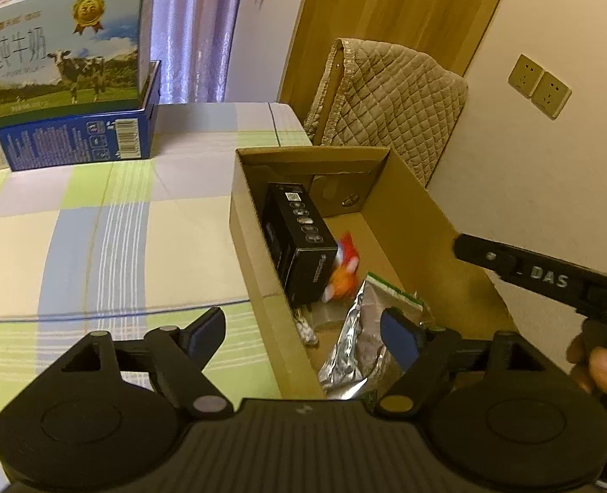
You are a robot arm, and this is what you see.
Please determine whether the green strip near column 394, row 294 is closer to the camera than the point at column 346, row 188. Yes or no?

yes

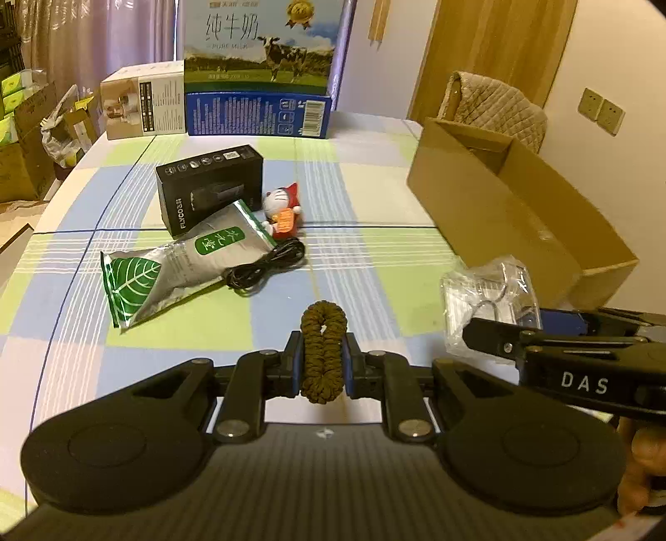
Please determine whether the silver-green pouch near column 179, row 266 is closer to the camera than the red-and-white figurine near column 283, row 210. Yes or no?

yes

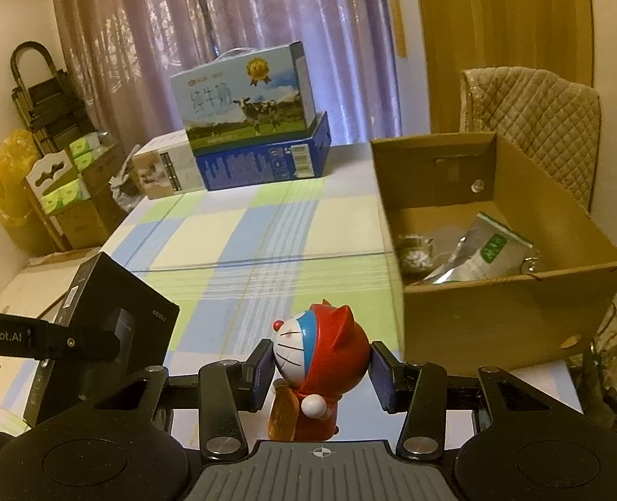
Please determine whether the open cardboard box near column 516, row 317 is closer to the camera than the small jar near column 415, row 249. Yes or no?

yes

